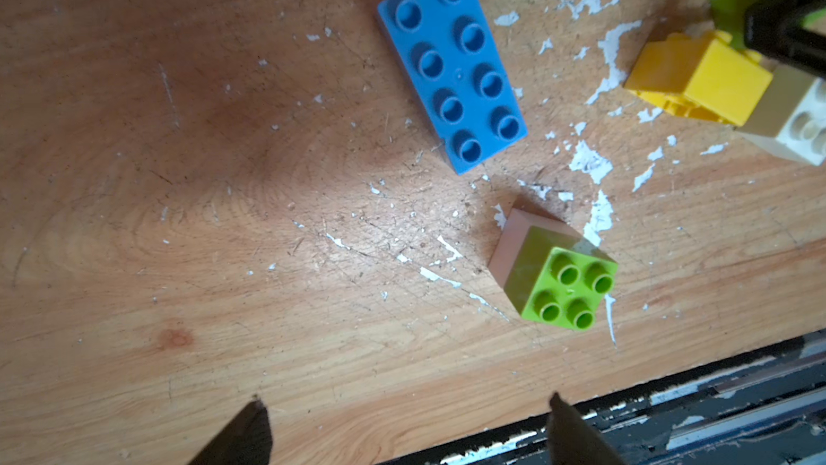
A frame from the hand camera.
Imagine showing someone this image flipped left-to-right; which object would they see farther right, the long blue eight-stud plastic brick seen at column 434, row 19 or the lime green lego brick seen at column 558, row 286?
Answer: the long blue eight-stud plastic brick
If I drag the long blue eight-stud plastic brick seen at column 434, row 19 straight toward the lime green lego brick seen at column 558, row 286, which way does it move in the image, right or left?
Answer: right
